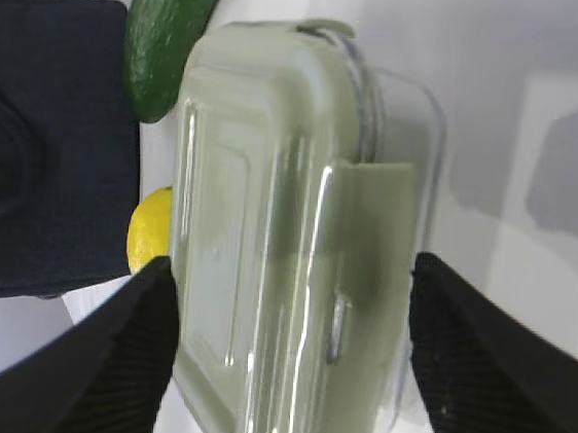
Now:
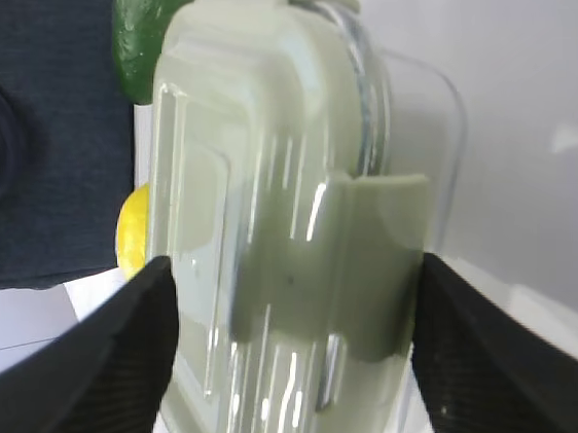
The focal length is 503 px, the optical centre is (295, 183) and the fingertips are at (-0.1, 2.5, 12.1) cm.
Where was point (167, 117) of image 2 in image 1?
[190, 126]
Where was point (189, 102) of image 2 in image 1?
[211, 112]
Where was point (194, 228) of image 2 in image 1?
[216, 219]
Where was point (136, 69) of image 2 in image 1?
[146, 90]
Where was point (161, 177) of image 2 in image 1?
[184, 178]
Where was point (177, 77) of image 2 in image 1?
[199, 92]
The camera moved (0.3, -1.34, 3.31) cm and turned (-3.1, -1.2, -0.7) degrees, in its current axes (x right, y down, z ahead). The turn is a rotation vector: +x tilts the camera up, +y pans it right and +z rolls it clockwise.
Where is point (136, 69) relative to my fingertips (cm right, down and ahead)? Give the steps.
Match in image 1: (146, 90)
Lens distortion: small
Without the rotation = (146, 90) rotated by (3.1, 1.2, 0.7) degrees = (157, 60)
Disparity in x = 157 - 136 = 21 px
Pixels from centre = 157 - 295 = -138 px
Depth = (focal length * move right - pixels from centre * move ahead) / disparity = (503 * 0.3 - (-138) * 3.31) / 21 = (150.9 - (-456.78)) / 21 = 607.68 / 21 = 28.9 cm
Right of the camera = (x - centre x) * depth / focal length = (136 - 295) * 28.9 / 503 = -9.1 cm
Down from the camera = (y - centre y) * depth / focal length = (69 - 183) * 28.9 / 503 = -6.5 cm
Offset = (right, down, depth) - fingertips = (-9.1, -6.5, 28.9) - (-0.1, 2.5, 12.1) = (-9.0, -9.0, 16.8) cm
Between the fingers? no
